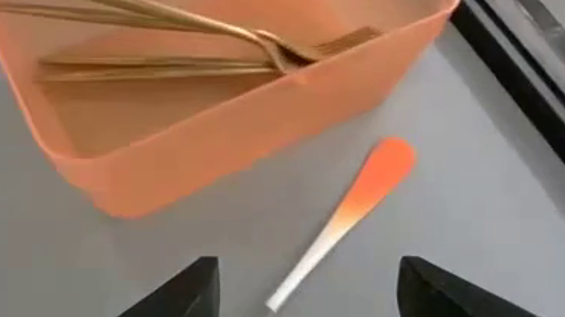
[INFO] the orange handle seen at <322, 240> distance (gripper tips): 4.2 in.
[INFO] jaw tip to the translucent orange bin seen at <216, 86> distance: 6.4 in.
